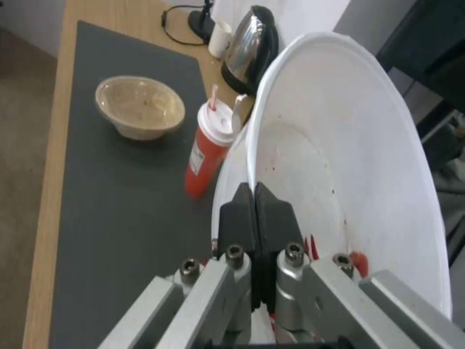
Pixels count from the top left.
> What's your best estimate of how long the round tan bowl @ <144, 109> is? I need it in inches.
8.2 inches.
